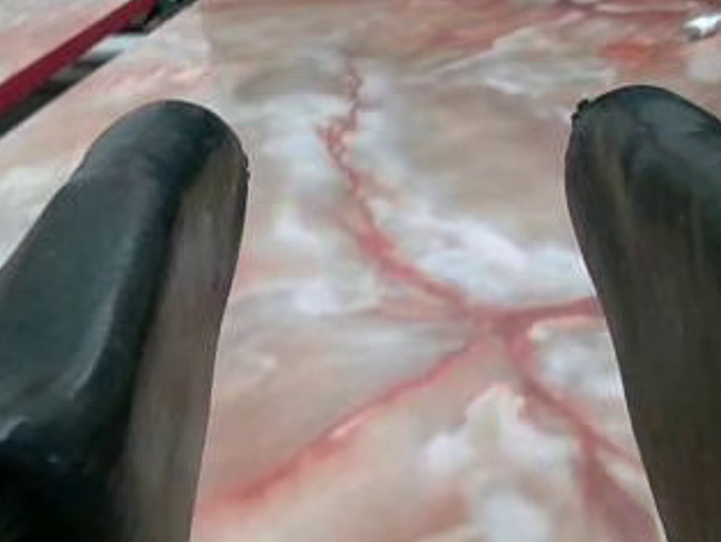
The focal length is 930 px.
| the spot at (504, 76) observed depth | 0.556 m. |
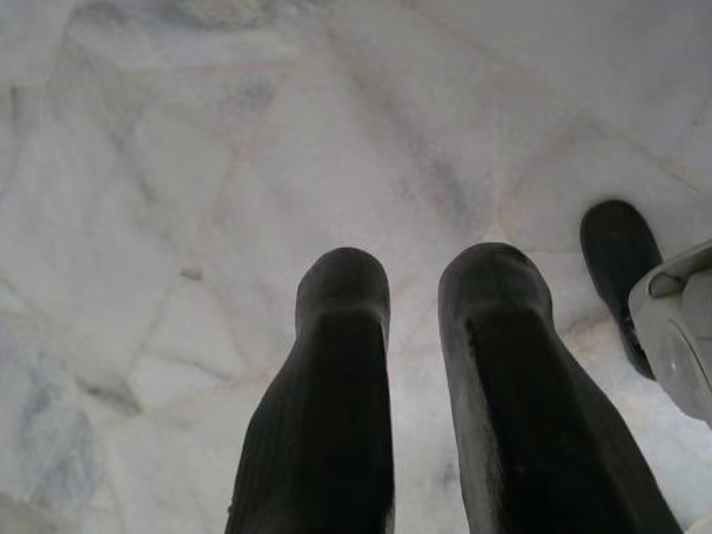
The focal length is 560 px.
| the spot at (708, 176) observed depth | 0.535 m. |
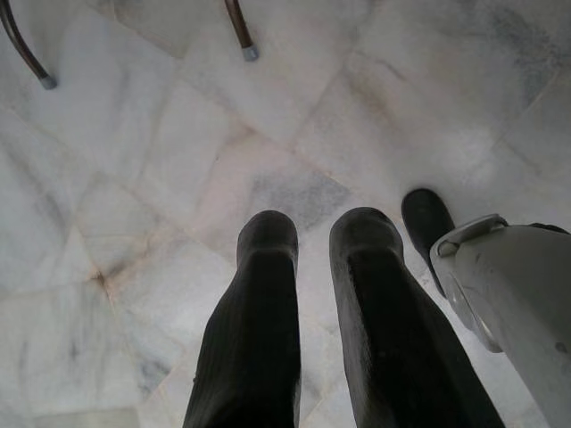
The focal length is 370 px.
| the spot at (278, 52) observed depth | 0.622 m. |
